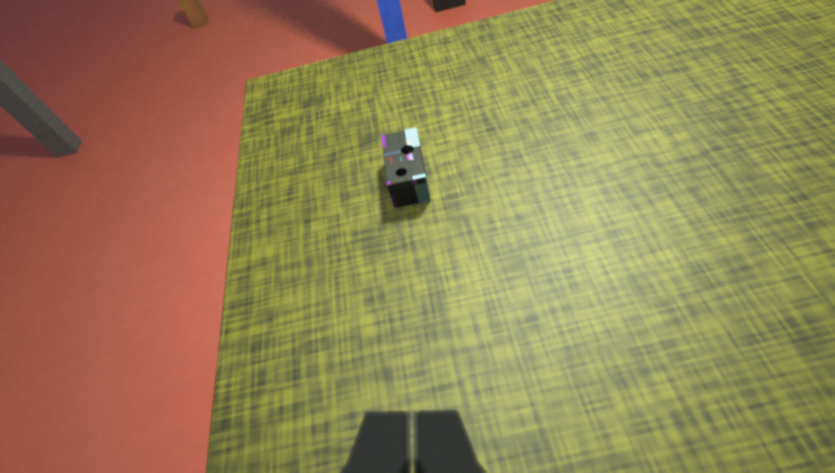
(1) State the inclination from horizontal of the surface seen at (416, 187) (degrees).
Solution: 90 deg
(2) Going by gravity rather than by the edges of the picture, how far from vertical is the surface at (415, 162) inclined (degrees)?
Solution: 90 deg
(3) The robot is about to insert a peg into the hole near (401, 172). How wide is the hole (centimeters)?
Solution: 1 centimetre
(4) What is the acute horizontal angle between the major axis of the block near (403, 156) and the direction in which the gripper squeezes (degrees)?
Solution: 84 deg
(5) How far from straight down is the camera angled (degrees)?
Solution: 37 deg
